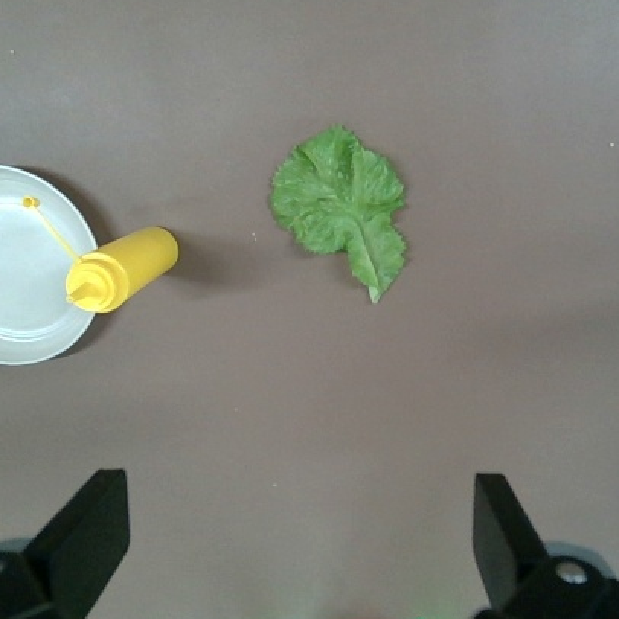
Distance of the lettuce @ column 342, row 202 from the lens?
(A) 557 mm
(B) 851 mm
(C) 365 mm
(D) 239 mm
A
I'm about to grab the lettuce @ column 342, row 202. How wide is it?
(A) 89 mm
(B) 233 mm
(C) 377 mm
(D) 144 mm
D
